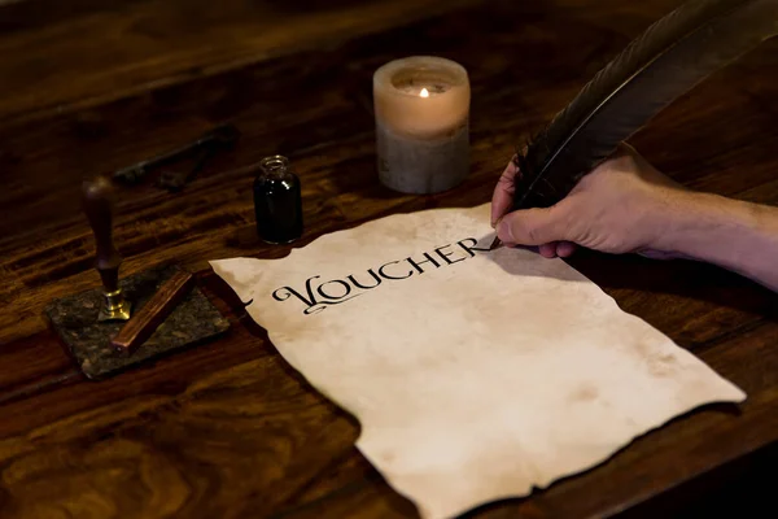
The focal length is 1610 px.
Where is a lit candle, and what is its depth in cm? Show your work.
Location: (422, 123)
Opposite edges: (420, 56), (423, 192)
Apparent size = √((423 − 420)² + (192 − 56)²) = 136 px
True size ≈ 9.5 cm
Distance from the camera = focal length × true size ÷ apparent size = 1610 × 9.5 ÷ 136 = 112.5 cm
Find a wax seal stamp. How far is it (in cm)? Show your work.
Location: (105, 247)
Opposite edges: (95, 178), (116, 319)
Apparent size = √((116 − 95)² + (319 − 178)²) = 143 px
True size ≈ 8.6 cm
Distance from the camera = focal length × true size ÷ apparent size = 1610 × 8.6 ÷ 143 = 96.8 cm
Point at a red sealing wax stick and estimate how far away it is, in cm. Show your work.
Location: (152, 313)
Opposite edges: (117, 350), (189, 274)
Apparent size = √((189 − 117)² + (350 − 274)²) = 105 px
True size ≈ 6.5 cm
Distance from the camera = focal length × true size ÷ apparent size = 1610 × 6.5 ÷ 105 = 99.7 cm
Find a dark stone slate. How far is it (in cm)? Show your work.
Location: (100, 334)
Opposite edges: (57, 332), (221, 314)
Apparent size = √((221 − 57)² + (332 − 314)²) = 165 px
True size ≈ 10.2 cm
Distance from the camera = focal length × true size ÷ apparent size = 1610 × 10.2 ÷ 165 = 99.5 cm
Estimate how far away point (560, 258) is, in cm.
104.3
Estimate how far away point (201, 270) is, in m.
1.056
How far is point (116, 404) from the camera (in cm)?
94.4
